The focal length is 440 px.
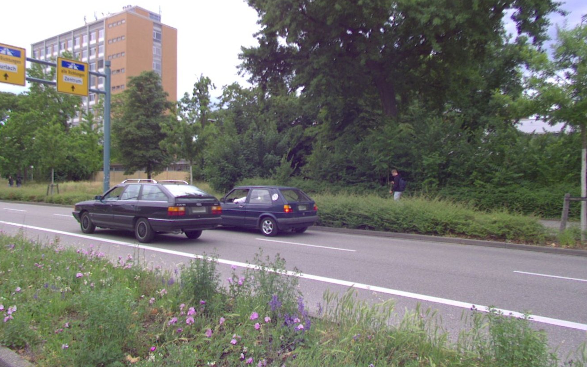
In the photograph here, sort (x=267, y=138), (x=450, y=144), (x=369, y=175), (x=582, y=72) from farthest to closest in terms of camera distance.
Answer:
(x=267, y=138) → (x=369, y=175) → (x=450, y=144) → (x=582, y=72)

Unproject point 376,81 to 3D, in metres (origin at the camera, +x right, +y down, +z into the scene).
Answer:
(4.30, -5.22, 23.50)

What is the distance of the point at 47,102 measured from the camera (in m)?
50.7

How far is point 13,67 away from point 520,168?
865 inches

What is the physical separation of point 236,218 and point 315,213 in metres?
2.32

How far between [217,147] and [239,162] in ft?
5.75

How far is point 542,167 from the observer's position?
1729cm

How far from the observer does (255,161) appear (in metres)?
30.3

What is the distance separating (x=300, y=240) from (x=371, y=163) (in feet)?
30.0

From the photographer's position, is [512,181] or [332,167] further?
[332,167]

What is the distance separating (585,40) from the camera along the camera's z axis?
9.92m

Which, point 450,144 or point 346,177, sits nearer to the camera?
point 450,144

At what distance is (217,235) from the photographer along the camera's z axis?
9514 millimetres

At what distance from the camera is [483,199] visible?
17.5 meters

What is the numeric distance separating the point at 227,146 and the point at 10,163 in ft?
108

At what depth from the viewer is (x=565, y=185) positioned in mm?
16313

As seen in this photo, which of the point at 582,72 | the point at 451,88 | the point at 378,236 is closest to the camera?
the point at 582,72

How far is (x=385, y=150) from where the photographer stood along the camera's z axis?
73.4 ft

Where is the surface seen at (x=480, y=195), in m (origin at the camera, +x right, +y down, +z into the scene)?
(7.00, 0.40, 17.52)

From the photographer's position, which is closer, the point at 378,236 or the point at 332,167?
the point at 378,236

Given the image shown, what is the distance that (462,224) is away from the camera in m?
12.1

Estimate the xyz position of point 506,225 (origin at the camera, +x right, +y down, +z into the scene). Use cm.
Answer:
(511, 97, 1130)

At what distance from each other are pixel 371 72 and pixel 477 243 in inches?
551
